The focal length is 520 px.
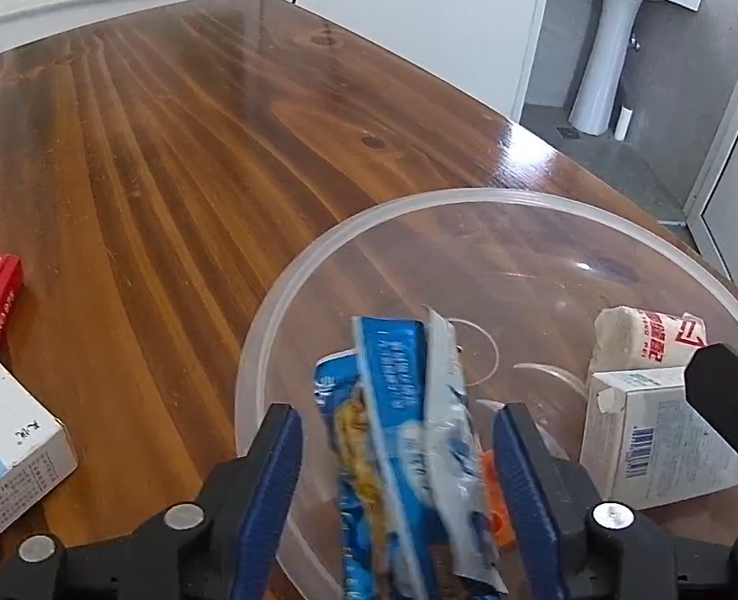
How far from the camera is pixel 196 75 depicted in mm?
408

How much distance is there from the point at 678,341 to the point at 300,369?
14.5 cm

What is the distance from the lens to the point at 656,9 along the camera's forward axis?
1.595m

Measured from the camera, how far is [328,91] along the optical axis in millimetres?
389

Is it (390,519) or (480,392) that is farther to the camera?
(480,392)

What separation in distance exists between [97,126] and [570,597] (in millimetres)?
406

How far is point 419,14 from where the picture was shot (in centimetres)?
105.8

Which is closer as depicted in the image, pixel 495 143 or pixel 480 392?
pixel 480 392

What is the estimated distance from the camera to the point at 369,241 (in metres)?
0.220

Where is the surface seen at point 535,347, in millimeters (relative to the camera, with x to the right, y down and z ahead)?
(73, 21, 219)

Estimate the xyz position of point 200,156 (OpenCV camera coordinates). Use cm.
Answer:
(-10.9, -9.1, 31.3)

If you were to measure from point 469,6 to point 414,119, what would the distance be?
90.3cm

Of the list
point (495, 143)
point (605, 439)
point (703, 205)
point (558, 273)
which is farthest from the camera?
point (703, 205)

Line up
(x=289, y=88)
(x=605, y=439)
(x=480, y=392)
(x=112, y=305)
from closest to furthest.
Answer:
1. (x=605, y=439)
2. (x=480, y=392)
3. (x=112, y=305)
4. (x=289, y=88)

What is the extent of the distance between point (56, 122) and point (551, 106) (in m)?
2.207

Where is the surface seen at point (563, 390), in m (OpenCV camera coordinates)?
(0.081, 0.038, 0.203)

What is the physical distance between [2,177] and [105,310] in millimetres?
181

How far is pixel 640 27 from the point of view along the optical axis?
1725 millimetres

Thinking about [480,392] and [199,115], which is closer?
[480,392]

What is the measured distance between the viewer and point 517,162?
33.1 centimetres

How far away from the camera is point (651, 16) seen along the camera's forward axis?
1.640m

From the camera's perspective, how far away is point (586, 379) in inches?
8.16

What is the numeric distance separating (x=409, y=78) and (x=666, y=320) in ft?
1.048
